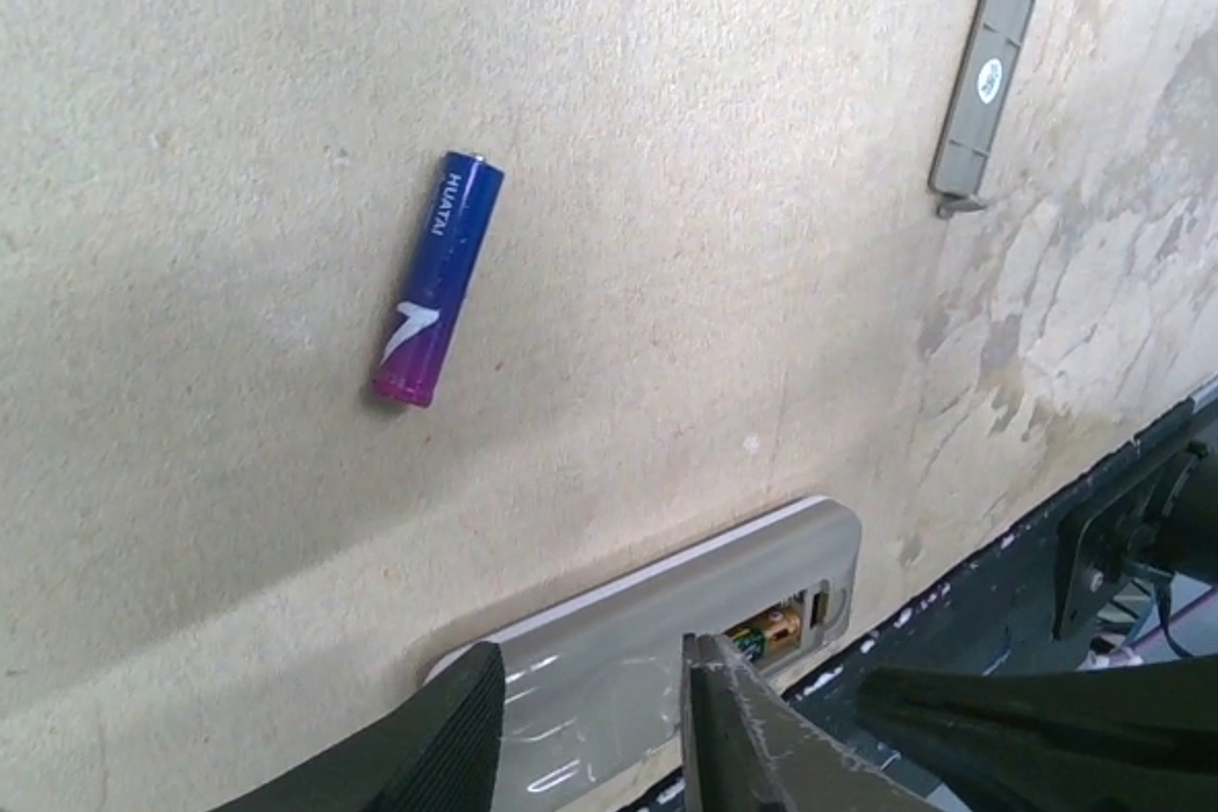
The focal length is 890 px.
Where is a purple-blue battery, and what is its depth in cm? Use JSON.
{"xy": [470, 184], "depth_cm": 14.6}
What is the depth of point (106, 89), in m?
0.12
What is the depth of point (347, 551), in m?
0.17
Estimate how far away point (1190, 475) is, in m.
0.42
